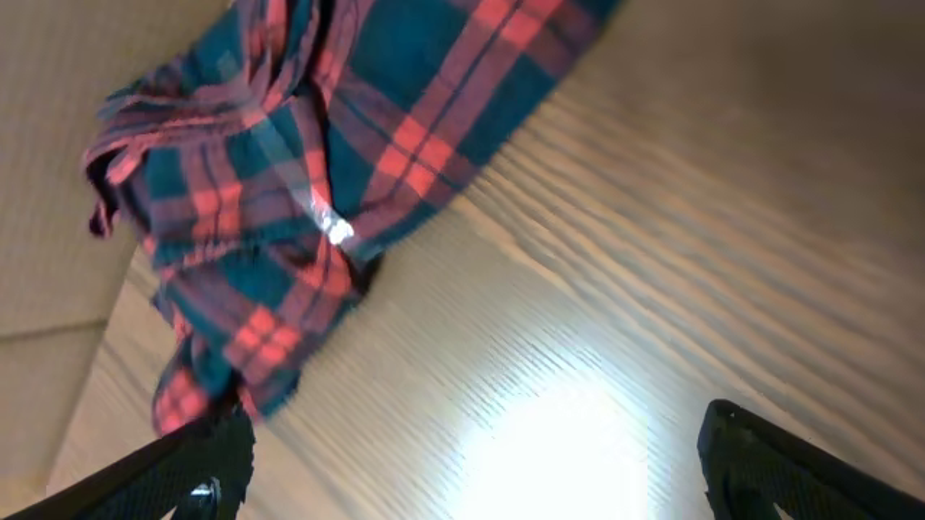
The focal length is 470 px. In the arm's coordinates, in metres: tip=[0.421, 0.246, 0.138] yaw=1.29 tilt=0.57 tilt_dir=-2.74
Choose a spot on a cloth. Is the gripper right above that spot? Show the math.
Cloth: pixel (281, 152)
Where the gripper would land: (574, 324)
Offset right in the picture ≈ -0.143 m
Offset up in the picture ≈ 0.086 m
Picture right, in the arm's axes = (cos(yaw), sin(yaw)) = (cos(1.29), sin(1.29)) = (0.277, 0.961)
Picture up, in the arm's axes = (-sin(yaw), cos(yaw)) = (-0.961, 0.277)
Move = offset right · picture right + offset up · picture up = -0.143 · (0.277, 0.961) + 0.086 · (-0.961, 0.277) = (-0.122, -0.114) m
Target = tip + move = (0.421, 0.246) + (-0.122, -0.114) = (0.299, 0.132) m
Distance to move = √((-0.122)² + (-0.114)²) = 0.167 m
Lined up (within 0.02 m)? 0.167 ≥ 0.02, so no
